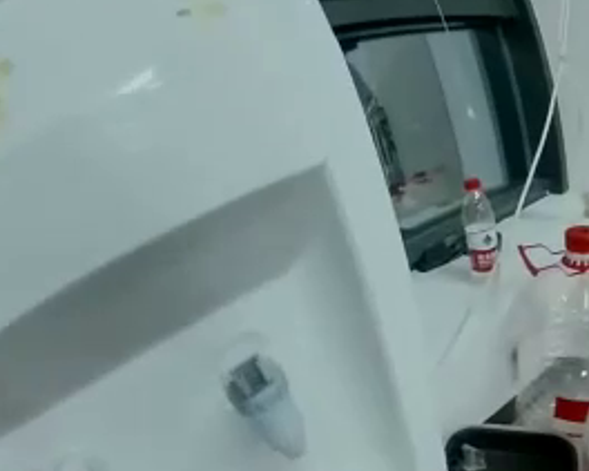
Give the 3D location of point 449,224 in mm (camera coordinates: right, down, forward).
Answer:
(438, -48, 943)

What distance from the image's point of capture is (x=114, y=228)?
0.11 meters

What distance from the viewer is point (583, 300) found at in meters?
0.46

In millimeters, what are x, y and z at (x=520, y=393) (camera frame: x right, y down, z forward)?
(481, 297, 570)

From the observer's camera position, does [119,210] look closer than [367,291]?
Yes

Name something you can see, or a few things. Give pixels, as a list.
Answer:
- grey tap [262, 400]

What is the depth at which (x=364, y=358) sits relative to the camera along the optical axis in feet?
0.51

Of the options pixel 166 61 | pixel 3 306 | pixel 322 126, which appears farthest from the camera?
pixel 322 126

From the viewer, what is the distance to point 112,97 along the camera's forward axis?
11.1 centimetres

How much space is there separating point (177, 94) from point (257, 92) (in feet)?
0.10

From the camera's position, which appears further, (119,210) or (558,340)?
(558,340)

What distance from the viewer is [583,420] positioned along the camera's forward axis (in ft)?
1.32

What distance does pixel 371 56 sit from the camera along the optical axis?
3.756 feet

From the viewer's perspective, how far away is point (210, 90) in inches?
4.89

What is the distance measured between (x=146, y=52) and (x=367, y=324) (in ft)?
0.47

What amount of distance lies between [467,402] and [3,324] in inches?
27.57

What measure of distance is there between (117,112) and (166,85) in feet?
0.06

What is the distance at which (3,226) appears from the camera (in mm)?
96
